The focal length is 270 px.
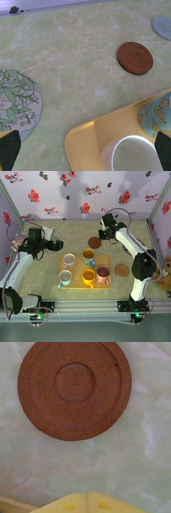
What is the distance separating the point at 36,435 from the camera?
262 millimetres

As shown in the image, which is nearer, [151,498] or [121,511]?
[121,511]

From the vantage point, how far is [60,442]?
0.852 ft

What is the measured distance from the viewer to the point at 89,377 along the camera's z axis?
24.9 centimetres

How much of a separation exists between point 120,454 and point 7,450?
112 millimetres

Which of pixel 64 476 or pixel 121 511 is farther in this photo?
pixel 64 476

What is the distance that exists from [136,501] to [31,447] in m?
0.11

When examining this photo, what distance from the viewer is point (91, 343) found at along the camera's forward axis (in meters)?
0.25

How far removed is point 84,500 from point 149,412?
179 millimetres

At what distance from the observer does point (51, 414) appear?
0.25 m

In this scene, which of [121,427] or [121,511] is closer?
[121,511]

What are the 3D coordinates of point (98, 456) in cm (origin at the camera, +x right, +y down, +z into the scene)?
(1.2, 2.7, 25.6)

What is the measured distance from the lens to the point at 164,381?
248 millimetres

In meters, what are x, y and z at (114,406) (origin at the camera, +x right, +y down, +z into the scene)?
(0.027, -0.020, 0.245)

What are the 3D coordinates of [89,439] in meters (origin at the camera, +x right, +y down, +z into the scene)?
(0.003, 0.011, 0.256)

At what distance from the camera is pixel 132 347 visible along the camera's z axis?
0.25 metres

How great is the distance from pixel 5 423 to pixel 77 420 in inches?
2.94

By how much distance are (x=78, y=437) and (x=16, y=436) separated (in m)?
0.06

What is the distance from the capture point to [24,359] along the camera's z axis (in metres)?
0.25

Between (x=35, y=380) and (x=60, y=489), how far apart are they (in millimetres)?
107

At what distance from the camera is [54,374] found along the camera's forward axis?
0.25 metres
